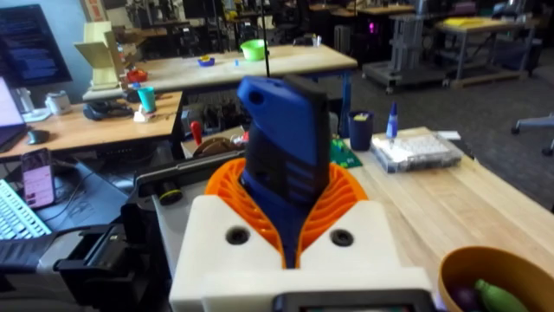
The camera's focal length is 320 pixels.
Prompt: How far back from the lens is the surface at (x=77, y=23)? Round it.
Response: Approx. 2.4 m

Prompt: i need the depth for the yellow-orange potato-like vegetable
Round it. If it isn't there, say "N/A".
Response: N/A

